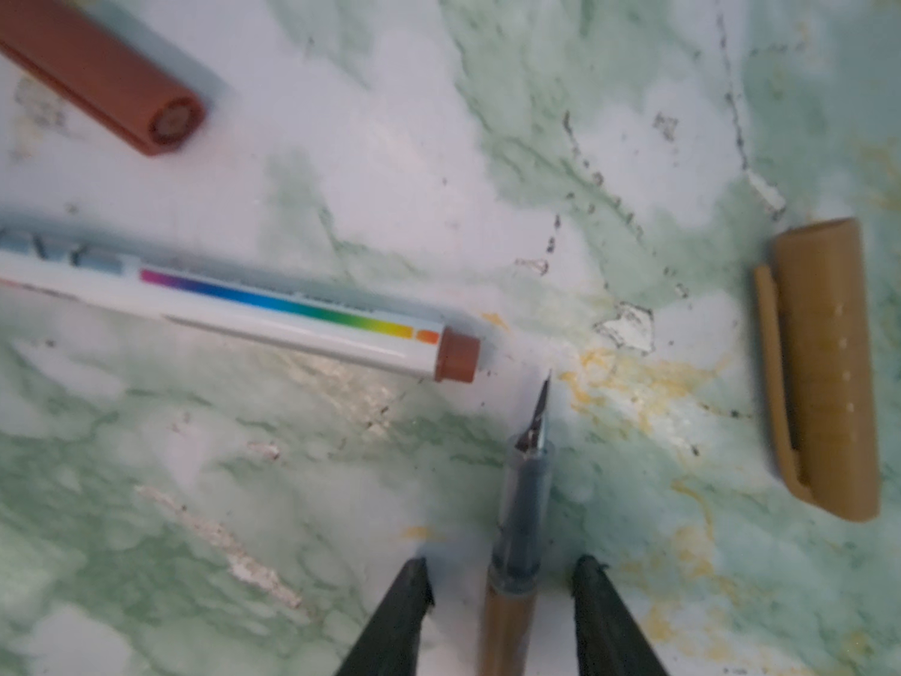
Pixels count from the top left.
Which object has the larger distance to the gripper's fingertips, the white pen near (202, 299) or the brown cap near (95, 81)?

The brown cap

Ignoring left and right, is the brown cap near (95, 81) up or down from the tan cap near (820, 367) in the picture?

Up

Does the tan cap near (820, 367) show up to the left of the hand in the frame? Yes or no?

No

